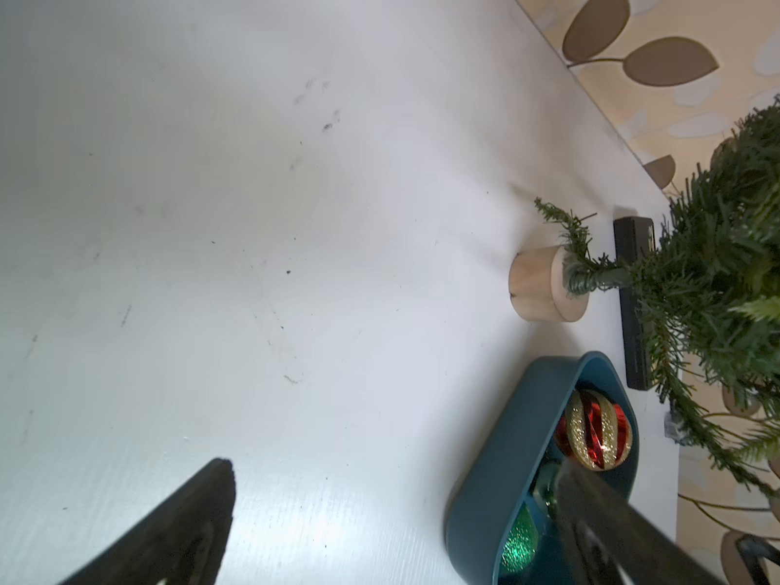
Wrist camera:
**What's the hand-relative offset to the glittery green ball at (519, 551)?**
In the tool frame, the glittery green ball at (519, 551) is offset from the fingertips by 10.2 cm right, 21.5 cm down and 8.8 cm forward.

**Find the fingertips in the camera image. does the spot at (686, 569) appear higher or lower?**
The spot at (686, 569) is lower in the camera image.

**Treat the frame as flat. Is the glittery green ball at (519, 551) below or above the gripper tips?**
In the frame, the glittery green ball at (519, 551) is below the gripper tips.

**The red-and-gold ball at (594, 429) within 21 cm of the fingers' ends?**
No

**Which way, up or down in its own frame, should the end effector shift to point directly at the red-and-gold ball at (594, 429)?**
To aim directly at the red-and-gold ball at (594, 429), the end effector must shift, in its own frame, down.

